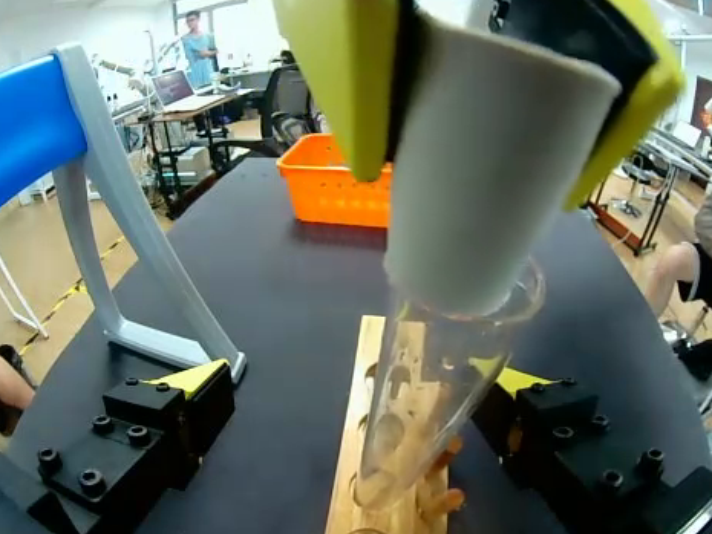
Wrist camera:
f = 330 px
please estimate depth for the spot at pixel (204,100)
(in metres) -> 1.687
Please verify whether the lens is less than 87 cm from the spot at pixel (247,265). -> Yes.
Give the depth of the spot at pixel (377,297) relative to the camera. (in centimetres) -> 33.4
